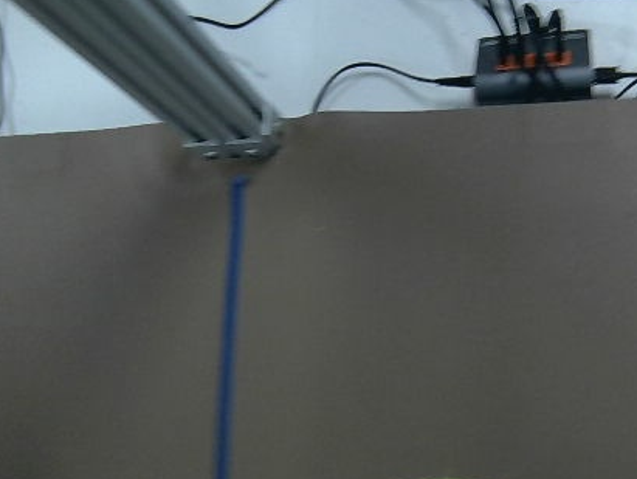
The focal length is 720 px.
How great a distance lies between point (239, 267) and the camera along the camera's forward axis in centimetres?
52.9

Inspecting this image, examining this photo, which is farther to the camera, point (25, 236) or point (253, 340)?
point (25, 236)

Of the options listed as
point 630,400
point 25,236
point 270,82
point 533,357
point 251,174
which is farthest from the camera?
point 270,82

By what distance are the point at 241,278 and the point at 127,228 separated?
11.0 cm

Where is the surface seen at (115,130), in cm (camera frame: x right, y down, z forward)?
(-16.4, -8.8, 60.3)

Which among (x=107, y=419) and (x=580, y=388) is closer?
(x=580, y=388)

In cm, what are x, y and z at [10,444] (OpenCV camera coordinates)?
(-23.2, 15.5, 56.0)

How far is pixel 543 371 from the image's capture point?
0.431m

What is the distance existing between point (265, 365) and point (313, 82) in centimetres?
29.0

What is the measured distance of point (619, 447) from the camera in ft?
1.325

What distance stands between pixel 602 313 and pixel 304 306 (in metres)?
0.199

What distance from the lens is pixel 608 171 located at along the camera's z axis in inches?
17.71

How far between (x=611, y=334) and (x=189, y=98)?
30.8 centimetres

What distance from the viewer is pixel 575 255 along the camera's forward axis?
443 millimetres

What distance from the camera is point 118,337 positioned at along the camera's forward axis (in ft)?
1.807

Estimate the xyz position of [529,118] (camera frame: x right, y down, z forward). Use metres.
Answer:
(0.143, -0.082, 0.478)

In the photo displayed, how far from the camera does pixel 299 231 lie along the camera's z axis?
51.9 cm

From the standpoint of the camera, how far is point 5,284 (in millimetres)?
603

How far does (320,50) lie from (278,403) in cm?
34.7

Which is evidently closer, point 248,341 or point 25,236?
point 248,341

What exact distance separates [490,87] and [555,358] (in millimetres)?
229

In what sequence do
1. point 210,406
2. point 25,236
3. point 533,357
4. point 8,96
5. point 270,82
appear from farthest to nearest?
point 8,96 → point 270,82 → point 25,236 → point 210,406 → point 533,357

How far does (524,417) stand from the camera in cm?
42.8
